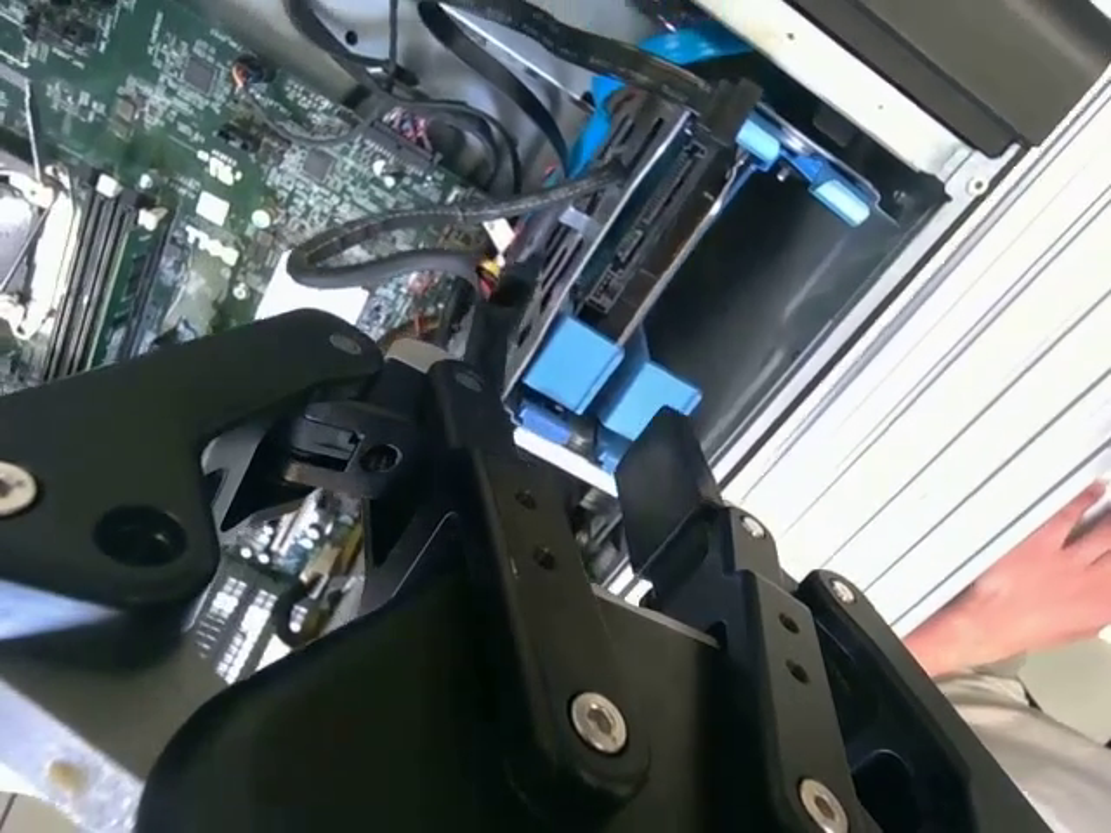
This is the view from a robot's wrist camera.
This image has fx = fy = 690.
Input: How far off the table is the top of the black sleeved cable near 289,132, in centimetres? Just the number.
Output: 1.8
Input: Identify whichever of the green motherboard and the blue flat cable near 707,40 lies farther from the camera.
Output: green motherboard
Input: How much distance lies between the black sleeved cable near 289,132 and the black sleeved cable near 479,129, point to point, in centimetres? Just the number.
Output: 8.6
